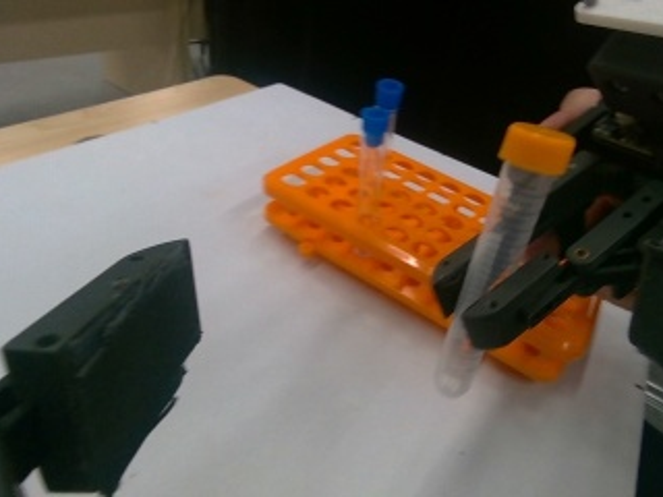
* **Euclidean the orange cap seen at [539, 148]–point [150, 114] (metres):** 0.497
* **front-most of point [195, 106], the orange cap seen at [539, 148]:** orange cap seen at [539, 148]
* **point [150, 114] vs point [293, 400] farther:** point [150, 114]
* **point [268, 61] depth (metres):** 1.416
